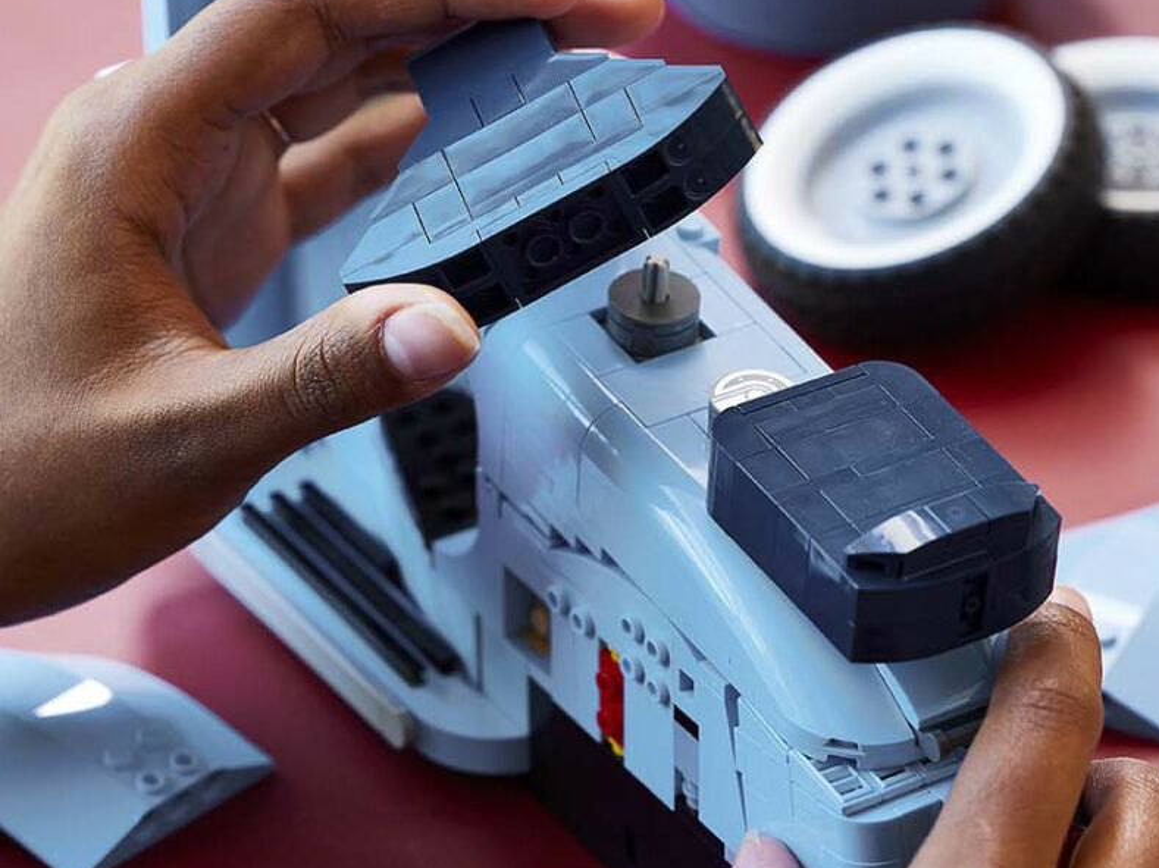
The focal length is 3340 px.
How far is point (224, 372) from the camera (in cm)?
54.2
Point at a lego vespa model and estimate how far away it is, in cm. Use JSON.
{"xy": [611, 448], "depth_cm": 54.0}
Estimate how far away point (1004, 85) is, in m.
0.721
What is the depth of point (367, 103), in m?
0.658
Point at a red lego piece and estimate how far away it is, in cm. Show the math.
Location: (611, 701)
Opposite edges: (604, 645), (616, 752)
Span in the image = √((616 - 604)² + (752 - 645)²) = 108 px
True span ≈ 1.8 cm
Depth = focal length × true span / span in the image = 3340 × 1.8 / 108 = 55.7 cm
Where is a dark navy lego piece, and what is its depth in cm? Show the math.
Location: (545, 166)
Opposite edges: (340, 272), (735, 94)
Span in the image = √((735 - 340)² + (272 - 94)²) = 433 px
True span ≈ 6.9 cm
Depth = focal length × true span / span in the image = 3340 × 6.9 / 433 = 53.2 cm
